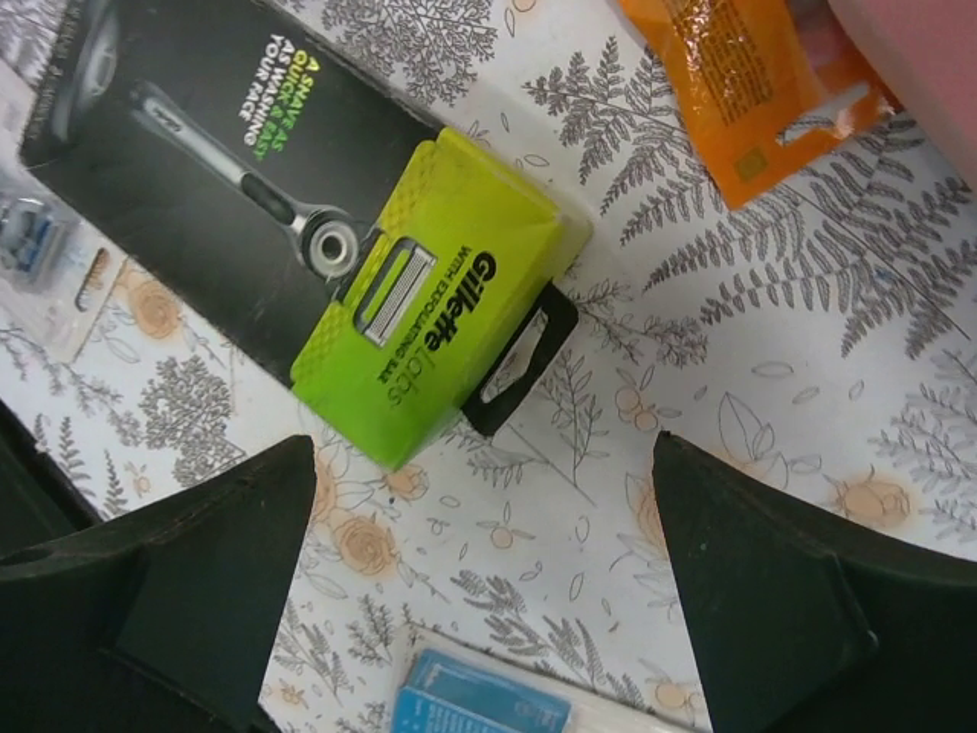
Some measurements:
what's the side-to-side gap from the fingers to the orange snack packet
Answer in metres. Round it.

Right: 0.08 m.

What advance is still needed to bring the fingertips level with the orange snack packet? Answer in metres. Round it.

Around 0.10 m.

